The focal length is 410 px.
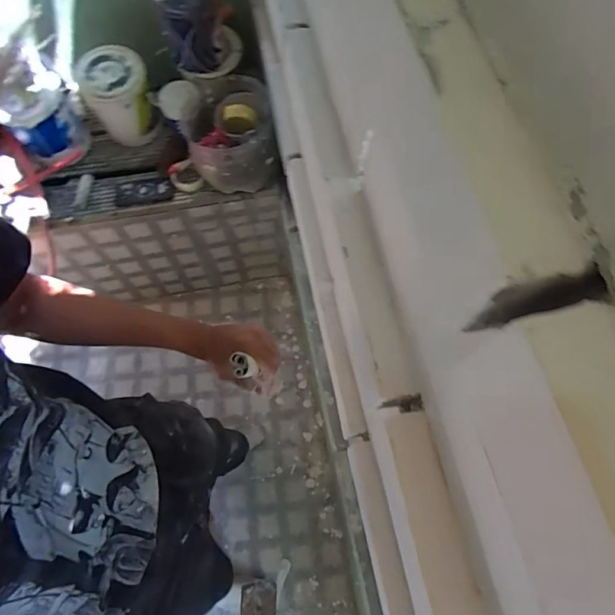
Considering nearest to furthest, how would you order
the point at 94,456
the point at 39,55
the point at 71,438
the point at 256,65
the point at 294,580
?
the point at 71,438
the point at 94,456
the point at 39,55
the point at 256,65
the point at 294,580

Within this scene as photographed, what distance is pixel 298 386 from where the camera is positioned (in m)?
1.544

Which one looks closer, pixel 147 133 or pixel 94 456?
pixel 94 456

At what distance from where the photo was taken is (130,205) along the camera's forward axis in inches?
45.20

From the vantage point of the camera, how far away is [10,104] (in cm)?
99.6

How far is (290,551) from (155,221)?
1.122 metres

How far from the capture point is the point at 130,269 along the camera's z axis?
4.595ft

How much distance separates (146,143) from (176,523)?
1088mm

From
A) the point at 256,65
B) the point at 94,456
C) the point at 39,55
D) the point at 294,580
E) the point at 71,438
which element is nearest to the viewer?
the point at 71,438

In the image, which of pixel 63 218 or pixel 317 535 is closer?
pixel 63 218

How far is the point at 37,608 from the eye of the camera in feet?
1.005

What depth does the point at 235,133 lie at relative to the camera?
1.080 m

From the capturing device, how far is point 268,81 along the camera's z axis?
1.038 m

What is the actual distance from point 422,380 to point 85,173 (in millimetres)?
1145

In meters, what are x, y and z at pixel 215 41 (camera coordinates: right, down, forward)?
(-0.228, -0.658, 1.027)

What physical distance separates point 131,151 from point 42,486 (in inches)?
44.97

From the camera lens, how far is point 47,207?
112.2 cm

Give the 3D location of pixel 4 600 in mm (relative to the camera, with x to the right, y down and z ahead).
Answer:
(-200, 193, 269)

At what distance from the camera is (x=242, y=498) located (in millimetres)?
1382

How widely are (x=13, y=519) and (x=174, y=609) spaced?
1.204ft

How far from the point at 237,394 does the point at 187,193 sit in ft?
2.428

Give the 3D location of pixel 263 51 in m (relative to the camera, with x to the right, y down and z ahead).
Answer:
(-0.108, -0.624, 1.010)
